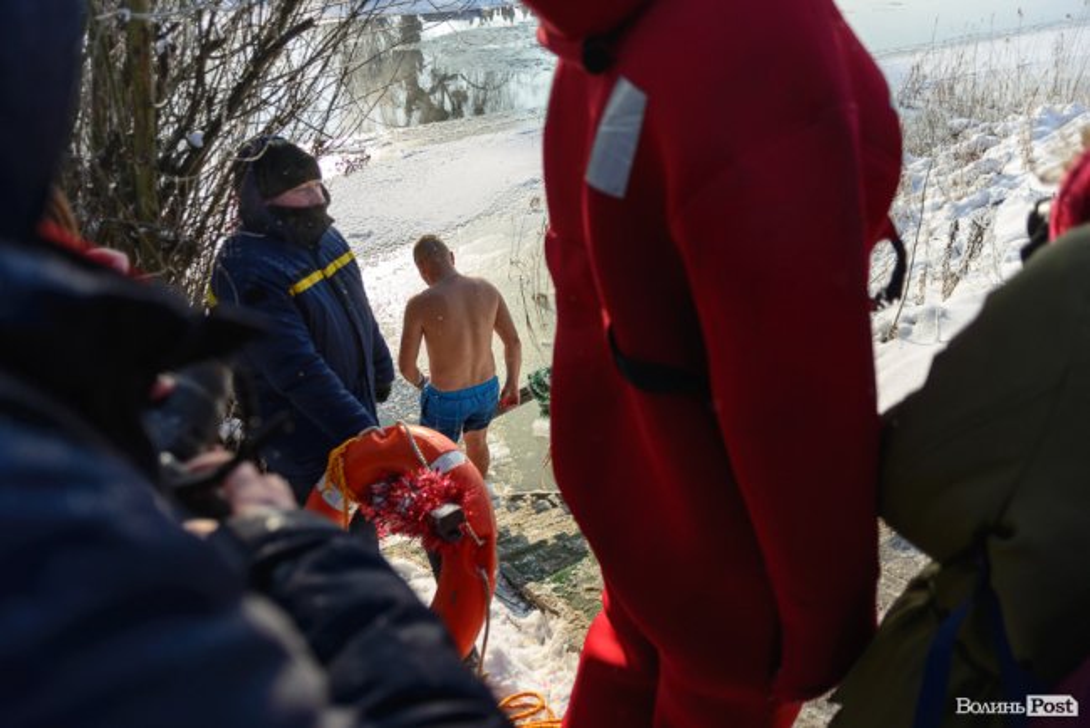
Give the 3D distance separating the black knit hat at (277,166) and point (752,12). Tell me briefly.
=> The straight-line distance between the black knit hat at (277,166) and point (752,12) is 2.11 m.
Tell me how far it is between the man in blue jacket at (302,312) and point (673,584). Tell me briefly.
=> The estimated distance from point (673,584) to the man in blue jacket at (302,312) is 1.96 m.
Estimate the distance that separates point (1055,353) and point (289,91). Tell me briefly.
=> The real-world distance between point (1055,353) and point (289,91) is approximately 2.75 m.
